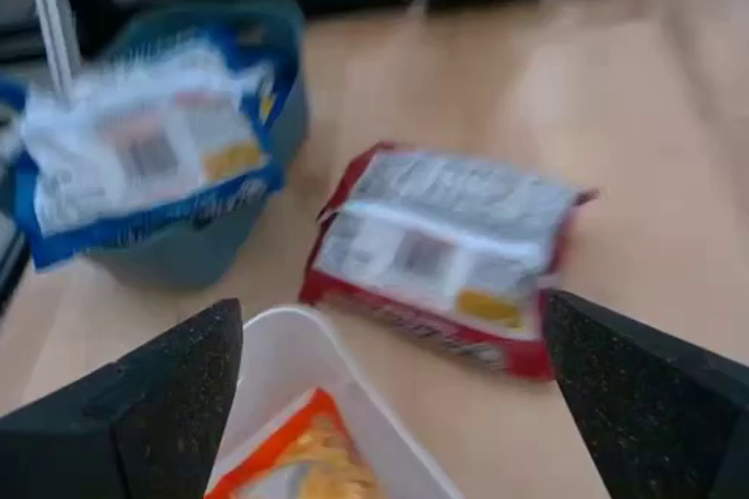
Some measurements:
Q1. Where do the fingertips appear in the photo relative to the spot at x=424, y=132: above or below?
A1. below

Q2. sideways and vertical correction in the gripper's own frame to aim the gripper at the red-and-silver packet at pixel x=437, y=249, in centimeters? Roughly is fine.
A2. right 4 / down 4

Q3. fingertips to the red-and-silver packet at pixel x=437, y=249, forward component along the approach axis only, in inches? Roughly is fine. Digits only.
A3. 6

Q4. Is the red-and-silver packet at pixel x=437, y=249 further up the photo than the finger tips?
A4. yes

